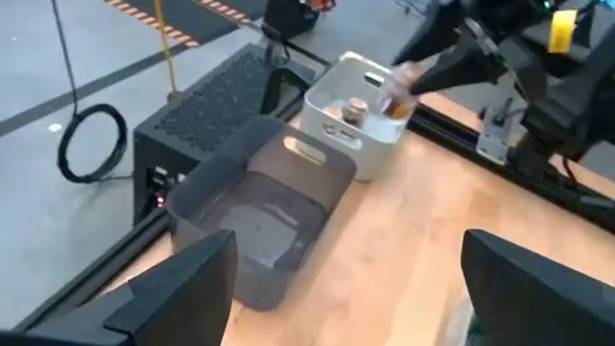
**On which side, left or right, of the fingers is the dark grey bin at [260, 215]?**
Left.

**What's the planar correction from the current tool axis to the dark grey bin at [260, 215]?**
69mm left / 156mm down.

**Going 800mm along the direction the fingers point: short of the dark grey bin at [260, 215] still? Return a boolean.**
False

